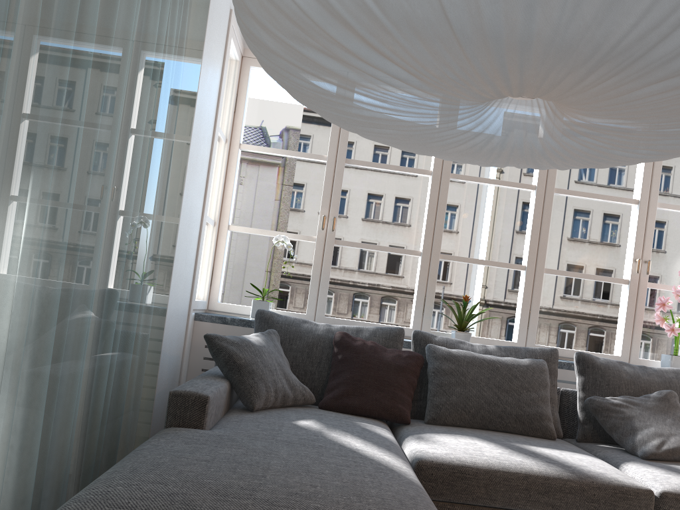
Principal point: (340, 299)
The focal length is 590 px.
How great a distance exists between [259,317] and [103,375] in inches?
46.9

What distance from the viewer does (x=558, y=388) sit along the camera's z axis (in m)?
3.28

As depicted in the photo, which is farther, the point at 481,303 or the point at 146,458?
the point at 481,303

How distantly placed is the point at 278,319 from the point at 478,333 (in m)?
51.7

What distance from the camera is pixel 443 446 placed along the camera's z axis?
8.01 ft

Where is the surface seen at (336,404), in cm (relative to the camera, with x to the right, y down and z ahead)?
(-2, 51, 285)

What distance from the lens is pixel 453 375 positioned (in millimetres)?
2971

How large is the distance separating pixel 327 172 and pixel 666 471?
249 cm

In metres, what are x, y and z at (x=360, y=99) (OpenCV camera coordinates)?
(0.05, -0.49, 1.46)

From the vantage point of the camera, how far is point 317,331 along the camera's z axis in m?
3.15

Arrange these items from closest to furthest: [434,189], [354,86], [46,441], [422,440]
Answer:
[354,86], [46,441], [422,440], [434,189]

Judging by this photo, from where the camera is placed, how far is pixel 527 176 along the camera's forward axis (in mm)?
52432

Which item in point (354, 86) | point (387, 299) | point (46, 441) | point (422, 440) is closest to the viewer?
point (354, 86)

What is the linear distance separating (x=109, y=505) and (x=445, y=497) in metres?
1.33

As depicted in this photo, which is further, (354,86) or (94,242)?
(94,242)

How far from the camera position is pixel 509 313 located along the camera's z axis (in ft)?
172

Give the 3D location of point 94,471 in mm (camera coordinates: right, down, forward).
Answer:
(-881, 620, 2110)

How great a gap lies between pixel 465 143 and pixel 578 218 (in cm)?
5324

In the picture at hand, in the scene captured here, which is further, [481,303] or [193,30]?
[481,303]

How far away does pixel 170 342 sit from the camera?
2.95 meters

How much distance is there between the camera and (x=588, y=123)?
4.67ft

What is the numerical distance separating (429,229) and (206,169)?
146 centimetres

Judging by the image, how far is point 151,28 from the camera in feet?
6.84
